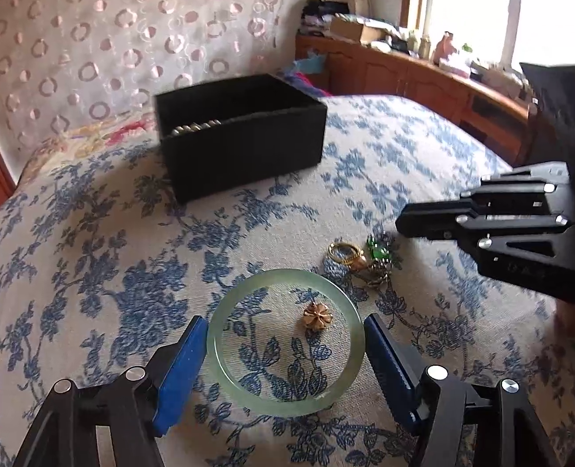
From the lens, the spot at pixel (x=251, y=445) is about 9 cm away.
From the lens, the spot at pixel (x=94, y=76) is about 128 cm away.
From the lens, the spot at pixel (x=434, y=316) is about 14 cm away.
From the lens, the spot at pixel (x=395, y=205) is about 20 cm away.
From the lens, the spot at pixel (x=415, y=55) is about 131 cm away.
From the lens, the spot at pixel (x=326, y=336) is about 13 cm away.
